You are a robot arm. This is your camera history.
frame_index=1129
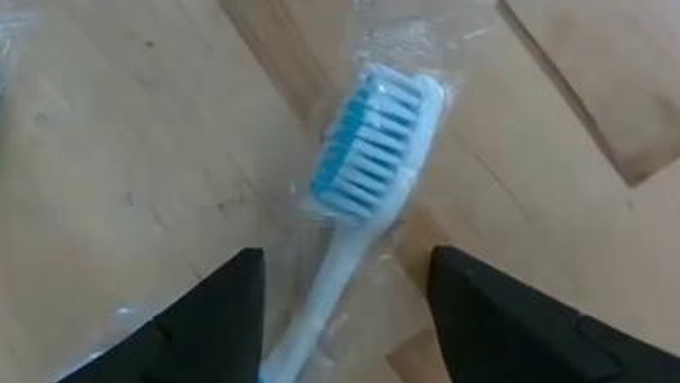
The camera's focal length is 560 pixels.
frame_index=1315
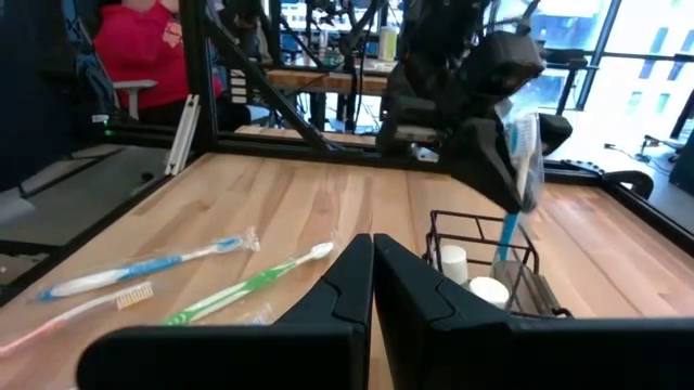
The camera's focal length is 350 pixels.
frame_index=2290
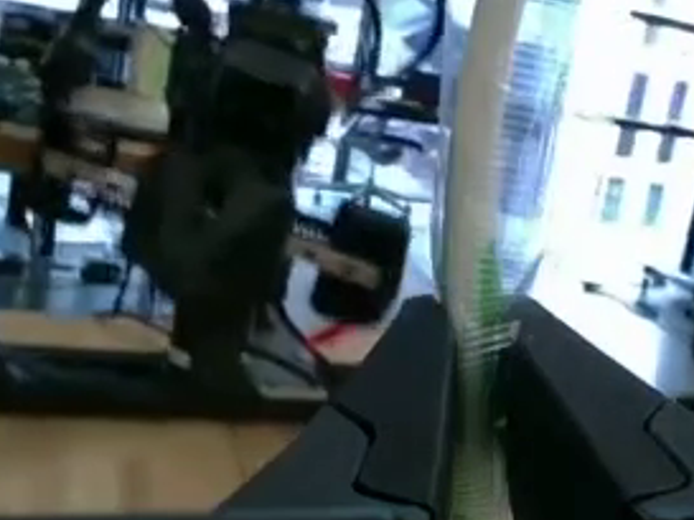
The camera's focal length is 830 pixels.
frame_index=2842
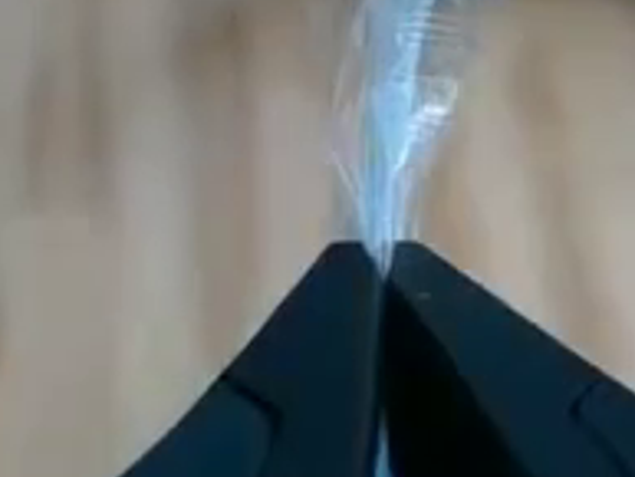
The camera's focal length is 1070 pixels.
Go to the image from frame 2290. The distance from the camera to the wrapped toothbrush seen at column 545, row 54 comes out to 9.6 cm.
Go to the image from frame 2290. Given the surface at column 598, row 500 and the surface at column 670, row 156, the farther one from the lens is the surface at column 670, row 156.
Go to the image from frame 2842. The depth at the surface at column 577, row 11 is 47.9 cm.
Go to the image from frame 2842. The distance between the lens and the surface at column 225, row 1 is 44.8 cm.
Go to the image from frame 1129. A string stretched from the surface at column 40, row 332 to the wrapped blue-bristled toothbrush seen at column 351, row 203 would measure 7.4 cm.
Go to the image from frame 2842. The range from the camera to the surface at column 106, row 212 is 38.6 cm.
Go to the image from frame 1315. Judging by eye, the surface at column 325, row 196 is 52.5 cm from the camera.
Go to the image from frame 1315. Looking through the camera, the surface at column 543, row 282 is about 23.0 cm away.
